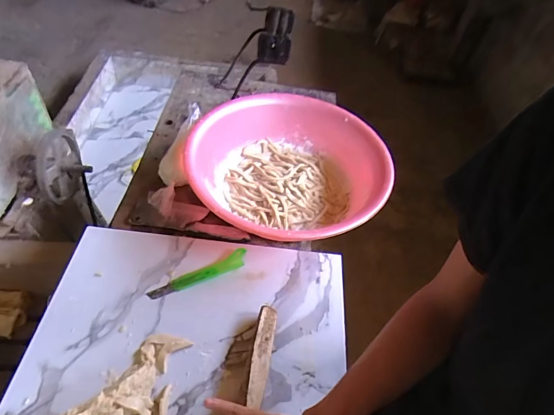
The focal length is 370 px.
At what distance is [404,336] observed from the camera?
17.46 inches

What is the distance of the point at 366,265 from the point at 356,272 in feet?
0.190

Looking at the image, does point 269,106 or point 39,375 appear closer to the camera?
point 39,375

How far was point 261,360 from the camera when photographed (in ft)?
1.805

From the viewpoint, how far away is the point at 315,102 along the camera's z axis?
2.892 ft

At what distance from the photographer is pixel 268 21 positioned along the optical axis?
854 millimetres

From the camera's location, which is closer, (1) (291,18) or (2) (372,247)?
(1) (291,18)

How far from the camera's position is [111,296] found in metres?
0.634

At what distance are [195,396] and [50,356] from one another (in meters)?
0.231

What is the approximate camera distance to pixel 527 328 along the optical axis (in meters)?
0.264

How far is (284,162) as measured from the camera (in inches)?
34.10

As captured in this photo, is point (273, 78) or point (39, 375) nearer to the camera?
point (39, 375)

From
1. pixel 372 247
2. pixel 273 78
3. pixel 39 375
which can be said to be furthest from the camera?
pixel 273 78

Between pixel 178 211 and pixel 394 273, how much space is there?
1280 millimetres

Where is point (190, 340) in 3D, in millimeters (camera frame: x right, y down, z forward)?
(-139, 214, 588)

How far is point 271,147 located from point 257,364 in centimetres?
52.3

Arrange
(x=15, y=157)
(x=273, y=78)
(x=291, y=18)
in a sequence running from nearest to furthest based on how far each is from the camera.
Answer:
(x=291, y=18) < (x=15, y=157) < (x=273, y=78)

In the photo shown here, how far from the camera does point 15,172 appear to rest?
37.66 inches

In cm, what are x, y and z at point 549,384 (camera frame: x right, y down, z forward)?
(17.9, 11.6, 24.1)

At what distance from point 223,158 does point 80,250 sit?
349 millimetres

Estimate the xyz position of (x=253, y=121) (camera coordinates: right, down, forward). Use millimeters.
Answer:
(-55, -204, 865)

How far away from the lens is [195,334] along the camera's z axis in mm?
597

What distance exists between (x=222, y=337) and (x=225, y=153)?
0.417 meters
